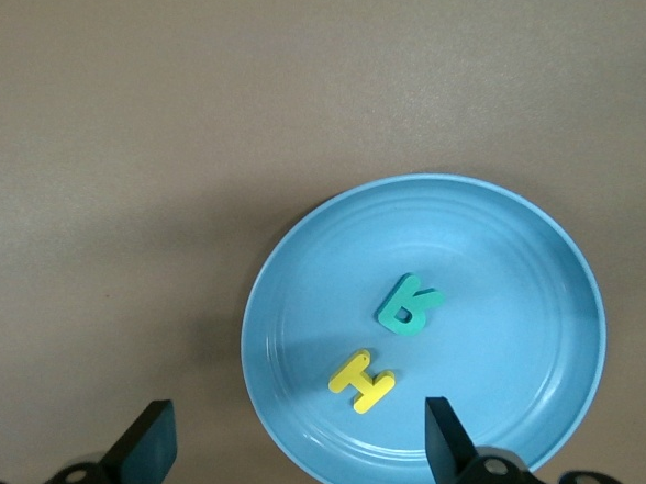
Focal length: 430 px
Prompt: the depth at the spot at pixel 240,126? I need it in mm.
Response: 235 millimeters

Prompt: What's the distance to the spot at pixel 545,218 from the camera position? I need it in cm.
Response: 20.8 centimeters

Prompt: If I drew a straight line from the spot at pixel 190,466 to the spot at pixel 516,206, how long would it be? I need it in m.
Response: 0.260 meters

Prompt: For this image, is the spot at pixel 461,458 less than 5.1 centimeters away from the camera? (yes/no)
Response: no

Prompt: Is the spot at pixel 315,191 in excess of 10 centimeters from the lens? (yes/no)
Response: yes

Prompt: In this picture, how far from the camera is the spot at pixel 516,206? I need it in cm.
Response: 21.3 centimeters

